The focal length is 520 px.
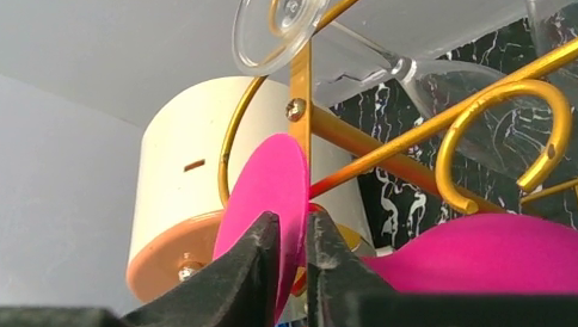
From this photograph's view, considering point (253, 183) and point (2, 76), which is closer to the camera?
point (253, 183)

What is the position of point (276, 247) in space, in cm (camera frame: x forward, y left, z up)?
(13.1, 0.3, -2.1)

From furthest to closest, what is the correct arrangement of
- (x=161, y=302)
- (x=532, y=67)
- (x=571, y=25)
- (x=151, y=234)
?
1. (x=151, y=234)
2. (x=571, y=25)
3. (x=532, y=67)
4. (x=161, y=302)

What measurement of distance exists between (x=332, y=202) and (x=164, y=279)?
0.174m

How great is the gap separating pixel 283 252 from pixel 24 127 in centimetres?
74.9

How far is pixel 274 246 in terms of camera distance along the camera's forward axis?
128mm

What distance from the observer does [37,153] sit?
30.88 inches

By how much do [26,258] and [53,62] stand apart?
0.908 feet

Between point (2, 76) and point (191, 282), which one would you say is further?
point (2, 76)

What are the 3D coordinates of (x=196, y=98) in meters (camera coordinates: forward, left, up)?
(0.519, 0.091, 0.064)

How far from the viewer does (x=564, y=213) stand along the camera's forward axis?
434mm

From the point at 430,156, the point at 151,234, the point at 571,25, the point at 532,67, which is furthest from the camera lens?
the point at 430,156

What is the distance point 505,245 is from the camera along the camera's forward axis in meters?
0.146

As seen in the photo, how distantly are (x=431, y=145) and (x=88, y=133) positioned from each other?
0.547 metres

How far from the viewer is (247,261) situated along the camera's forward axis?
103 millimetres

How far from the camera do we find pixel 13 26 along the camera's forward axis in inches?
26.86

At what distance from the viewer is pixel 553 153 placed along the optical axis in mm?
101

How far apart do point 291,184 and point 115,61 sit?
2.099ft

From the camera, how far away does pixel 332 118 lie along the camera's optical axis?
203 millimetres

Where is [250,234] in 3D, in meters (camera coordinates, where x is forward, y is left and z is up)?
(0.123, 0.009, -0.017)

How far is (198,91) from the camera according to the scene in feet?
1.718

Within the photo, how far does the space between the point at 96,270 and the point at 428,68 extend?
26.33 inches

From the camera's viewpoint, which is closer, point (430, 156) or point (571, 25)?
point (571, 25)
